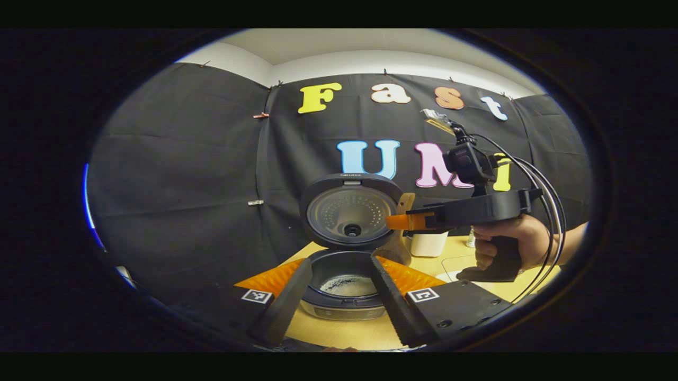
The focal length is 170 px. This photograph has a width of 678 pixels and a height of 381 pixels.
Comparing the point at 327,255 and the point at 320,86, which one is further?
the point at 320,86

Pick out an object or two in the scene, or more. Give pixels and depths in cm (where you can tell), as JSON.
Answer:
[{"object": "wooden spoon", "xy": [407, 203]}, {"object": "little white rice", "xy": [347, 286], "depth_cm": 37.9}, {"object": "rice cooker", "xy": [344, 309], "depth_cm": 21.6}]

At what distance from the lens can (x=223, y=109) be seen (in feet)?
2.391

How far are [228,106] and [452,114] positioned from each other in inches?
53.13

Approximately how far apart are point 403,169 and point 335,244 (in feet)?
2.080

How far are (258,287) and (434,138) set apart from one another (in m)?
1.002

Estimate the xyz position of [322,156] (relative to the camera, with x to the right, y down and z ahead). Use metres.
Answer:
(-0.101, -0.245, 0.977)

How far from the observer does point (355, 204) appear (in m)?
0.385

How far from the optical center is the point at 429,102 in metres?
0.755

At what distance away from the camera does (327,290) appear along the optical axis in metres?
0.363

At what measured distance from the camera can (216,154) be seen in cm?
76.3

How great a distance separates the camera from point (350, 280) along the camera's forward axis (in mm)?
406

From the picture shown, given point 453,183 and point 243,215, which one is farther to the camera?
point 243,215

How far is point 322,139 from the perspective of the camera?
95.6 cm

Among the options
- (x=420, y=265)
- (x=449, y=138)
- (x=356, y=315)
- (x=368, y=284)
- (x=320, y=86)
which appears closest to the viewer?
(x=356, y=315)

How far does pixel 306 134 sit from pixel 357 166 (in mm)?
396

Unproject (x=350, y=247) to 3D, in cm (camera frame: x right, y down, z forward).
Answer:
(3.1, 16.8, 43.0)

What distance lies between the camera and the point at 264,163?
104.6cm
